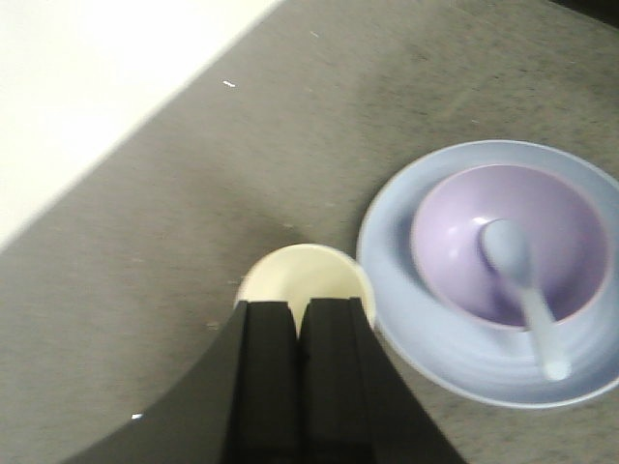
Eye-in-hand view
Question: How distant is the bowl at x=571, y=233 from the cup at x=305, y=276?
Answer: about 8.2 inches

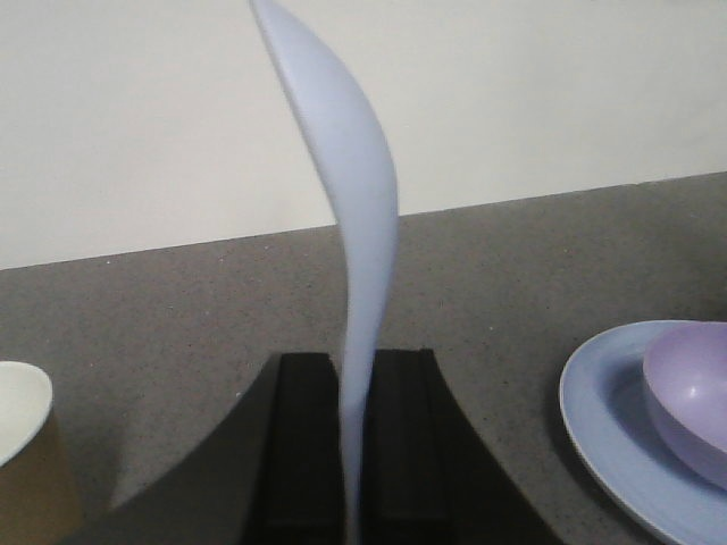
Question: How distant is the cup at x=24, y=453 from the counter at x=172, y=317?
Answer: about 12.2 inches

